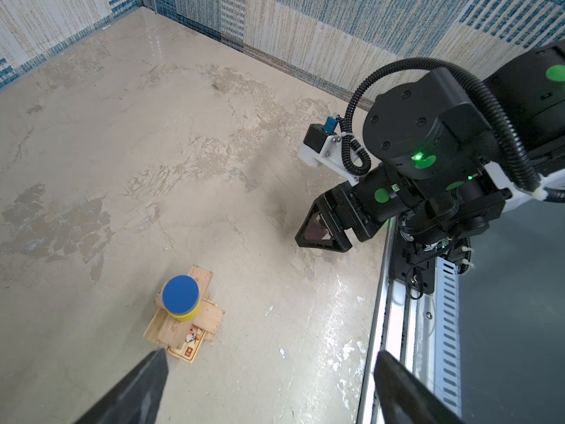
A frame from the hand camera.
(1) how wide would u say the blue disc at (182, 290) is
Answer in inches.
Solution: 1.2
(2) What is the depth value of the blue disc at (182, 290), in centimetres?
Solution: 21.2
